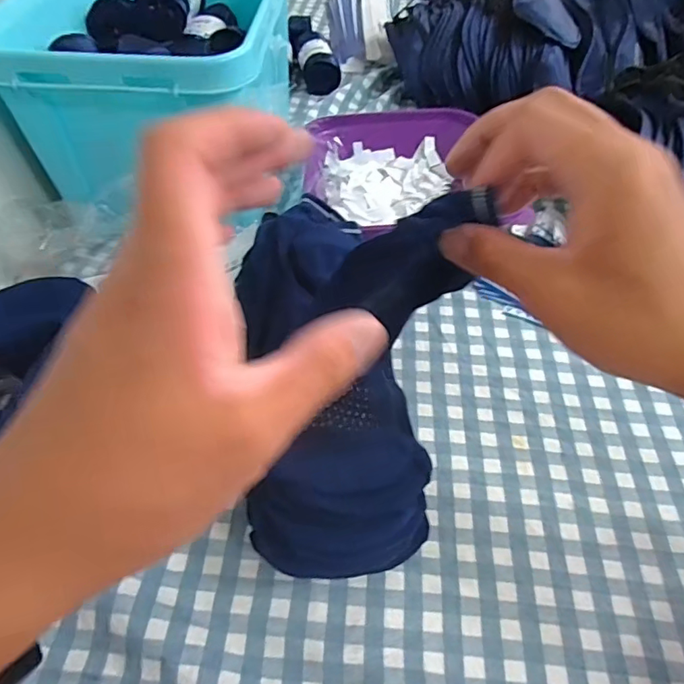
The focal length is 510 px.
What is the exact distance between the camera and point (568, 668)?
0.26m

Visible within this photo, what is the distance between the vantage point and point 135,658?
0.836ft

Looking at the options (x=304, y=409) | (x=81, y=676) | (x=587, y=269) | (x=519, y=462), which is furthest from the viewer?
(x=519, y=462)

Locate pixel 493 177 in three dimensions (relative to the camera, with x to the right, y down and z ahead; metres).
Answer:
(0.064, -0.070, 0.217)

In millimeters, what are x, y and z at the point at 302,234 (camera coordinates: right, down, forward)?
(-25, -68, 327)

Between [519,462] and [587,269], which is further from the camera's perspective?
[519,462]

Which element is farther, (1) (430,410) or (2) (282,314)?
(1) (430,410)

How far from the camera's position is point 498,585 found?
281 millimetres

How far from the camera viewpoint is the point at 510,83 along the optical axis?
0.53m

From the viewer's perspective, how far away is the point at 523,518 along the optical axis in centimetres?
30.4

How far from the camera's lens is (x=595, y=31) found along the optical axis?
21.42 inches

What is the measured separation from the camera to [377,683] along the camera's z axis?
248mm

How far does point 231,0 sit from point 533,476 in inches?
19.97

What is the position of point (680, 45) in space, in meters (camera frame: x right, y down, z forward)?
(0.345, -0.302, 0.525)

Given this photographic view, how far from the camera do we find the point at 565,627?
10.52 inches

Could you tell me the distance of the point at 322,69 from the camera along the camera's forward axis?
59.8 centimetres

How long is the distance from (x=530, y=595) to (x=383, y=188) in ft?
1.15

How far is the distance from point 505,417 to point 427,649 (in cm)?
15.2

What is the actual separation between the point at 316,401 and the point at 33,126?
34.4cm

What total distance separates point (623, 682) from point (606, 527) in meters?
0.08

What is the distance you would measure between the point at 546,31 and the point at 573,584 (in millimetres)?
494

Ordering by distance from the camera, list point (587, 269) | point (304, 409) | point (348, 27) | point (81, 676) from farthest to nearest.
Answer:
1. point (348, 27)
2. point (81, 676)
3. point (587, 269)
4. point (304, 409)

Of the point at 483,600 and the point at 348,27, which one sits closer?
the point at 483,600
